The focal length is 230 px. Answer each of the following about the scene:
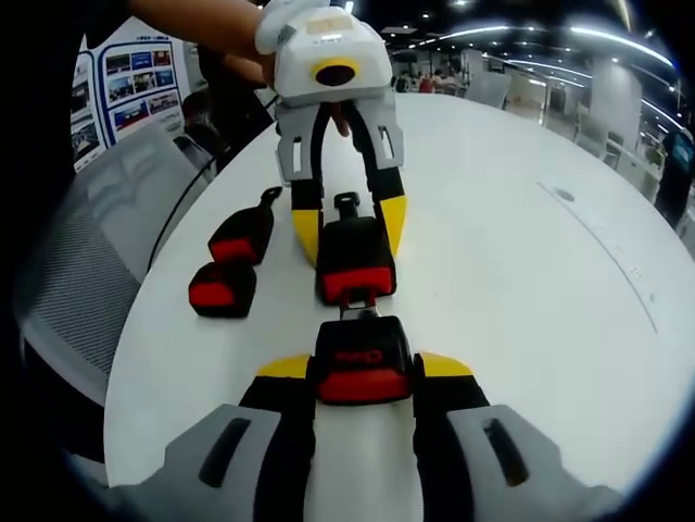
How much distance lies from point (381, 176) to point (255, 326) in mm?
144

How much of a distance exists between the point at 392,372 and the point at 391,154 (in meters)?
0.14

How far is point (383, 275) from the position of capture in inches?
5.60

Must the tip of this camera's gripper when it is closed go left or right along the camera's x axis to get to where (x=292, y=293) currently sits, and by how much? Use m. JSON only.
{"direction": "left", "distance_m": 0.052}

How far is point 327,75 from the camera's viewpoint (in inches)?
4.10

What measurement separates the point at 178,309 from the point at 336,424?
17.7 cm

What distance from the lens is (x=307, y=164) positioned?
15.5 cm

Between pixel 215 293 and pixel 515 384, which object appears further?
pixel 215 293

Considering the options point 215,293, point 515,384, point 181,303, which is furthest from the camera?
point 181,303

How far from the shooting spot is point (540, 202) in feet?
0.75

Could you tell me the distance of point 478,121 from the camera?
593 millimetres

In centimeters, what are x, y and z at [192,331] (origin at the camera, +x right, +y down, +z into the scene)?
(-13.7, 6.3, 15.0)

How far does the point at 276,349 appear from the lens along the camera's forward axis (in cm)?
13.8

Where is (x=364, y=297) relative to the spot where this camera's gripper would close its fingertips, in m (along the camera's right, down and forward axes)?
(0.002, -0.035, 0.020)

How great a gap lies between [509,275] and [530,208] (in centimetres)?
13.6

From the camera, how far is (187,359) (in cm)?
13.1

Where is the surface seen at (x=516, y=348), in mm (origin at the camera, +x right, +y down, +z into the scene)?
(107, 61, 115)

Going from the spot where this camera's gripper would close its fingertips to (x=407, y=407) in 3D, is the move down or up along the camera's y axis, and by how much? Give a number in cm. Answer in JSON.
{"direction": "down", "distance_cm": 2.2}

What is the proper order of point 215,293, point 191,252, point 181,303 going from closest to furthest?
point 215,293, point 181,303, point 191,252

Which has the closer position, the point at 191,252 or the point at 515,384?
the point at 515,384

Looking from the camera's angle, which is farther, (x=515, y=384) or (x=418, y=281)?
(x=418, y=281)

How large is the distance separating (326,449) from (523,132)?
2.983 ft

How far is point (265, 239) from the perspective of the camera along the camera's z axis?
0.680 feet

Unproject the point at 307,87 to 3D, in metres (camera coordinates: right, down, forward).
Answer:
(-0.029, -0.104, 0.112)

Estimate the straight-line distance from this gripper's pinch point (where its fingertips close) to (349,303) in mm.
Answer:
37

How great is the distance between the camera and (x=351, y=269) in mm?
142

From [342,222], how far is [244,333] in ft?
0.38
